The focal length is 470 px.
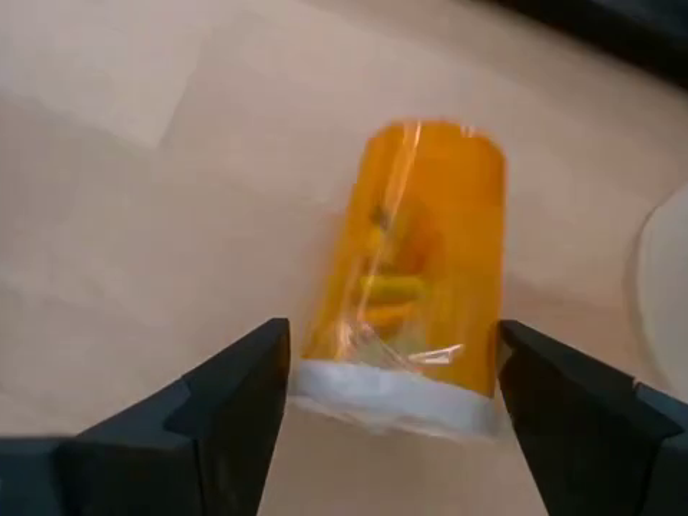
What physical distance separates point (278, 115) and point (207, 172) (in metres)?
0.028

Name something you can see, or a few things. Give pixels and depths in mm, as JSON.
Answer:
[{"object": "amber bottle", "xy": [409, 258], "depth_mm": 94}]

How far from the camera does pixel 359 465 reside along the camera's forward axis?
0.120 m

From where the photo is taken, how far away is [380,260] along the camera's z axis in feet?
0.310

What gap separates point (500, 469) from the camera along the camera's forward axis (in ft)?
0.422

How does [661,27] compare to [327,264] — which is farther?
[661,27]

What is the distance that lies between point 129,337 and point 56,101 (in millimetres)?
67

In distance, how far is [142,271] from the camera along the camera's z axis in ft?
0.393

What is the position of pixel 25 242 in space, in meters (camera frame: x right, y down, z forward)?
(-0.078, -0.004, 0.115)

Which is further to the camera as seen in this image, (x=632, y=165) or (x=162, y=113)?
(x=632, y=165)

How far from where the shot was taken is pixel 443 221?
0.097m

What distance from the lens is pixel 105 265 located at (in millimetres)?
118

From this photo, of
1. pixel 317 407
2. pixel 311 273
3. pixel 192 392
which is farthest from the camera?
pixel 311 273

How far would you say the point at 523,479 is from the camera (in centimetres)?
12.9

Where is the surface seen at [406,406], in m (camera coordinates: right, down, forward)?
(0.012, 0.027, 0.085)

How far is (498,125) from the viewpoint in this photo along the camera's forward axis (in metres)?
0.157

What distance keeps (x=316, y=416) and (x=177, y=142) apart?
0.274 ft

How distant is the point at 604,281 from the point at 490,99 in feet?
0.238
